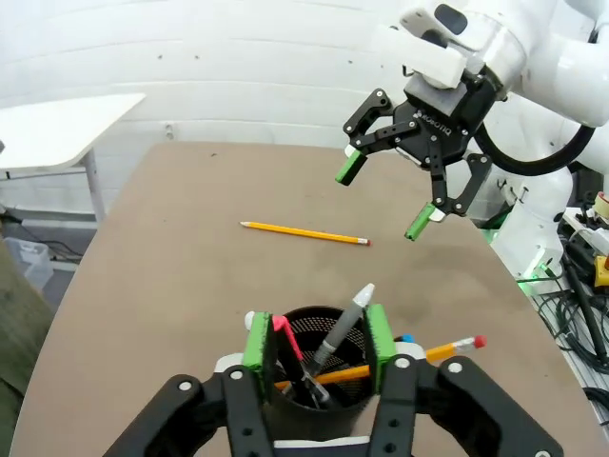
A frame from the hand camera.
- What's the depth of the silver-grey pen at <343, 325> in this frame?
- 225 mm.
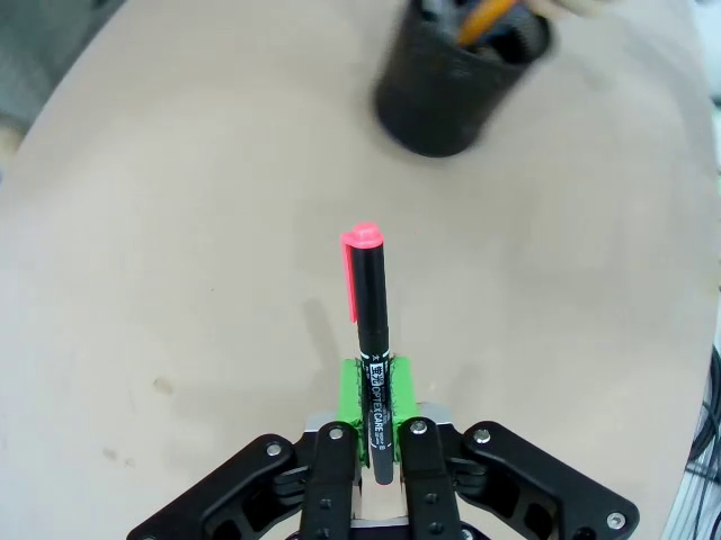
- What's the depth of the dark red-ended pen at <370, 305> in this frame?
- 132 mm.
